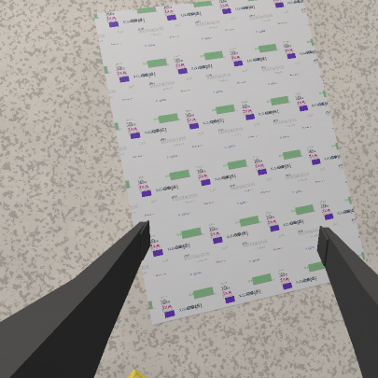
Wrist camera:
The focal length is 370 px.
The sheet of paper seen at (225, 148) is at a depth of 0.357 m.
The off-center distance of the sheet of paper seen at (225, 148) from the gripper centerline is 0.011 m to the left.
